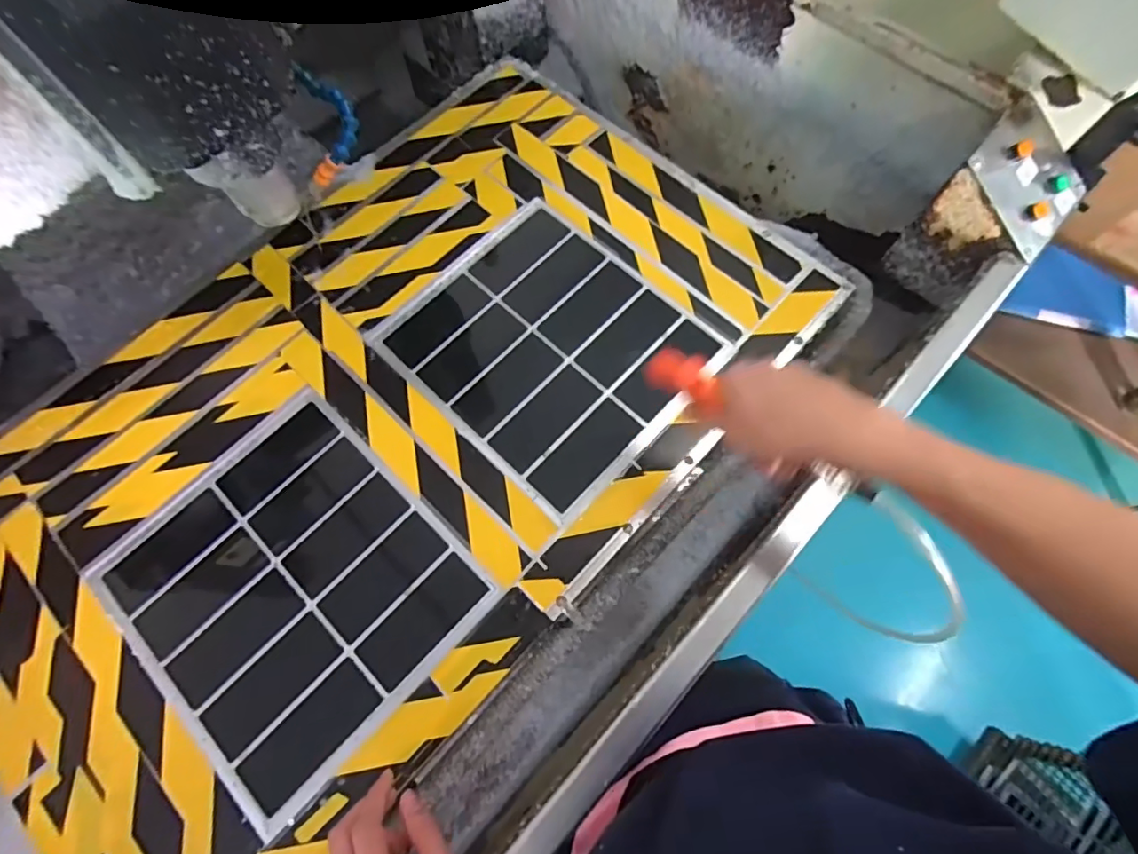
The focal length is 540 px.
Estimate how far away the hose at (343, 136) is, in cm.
55.4
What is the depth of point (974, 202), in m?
0.555
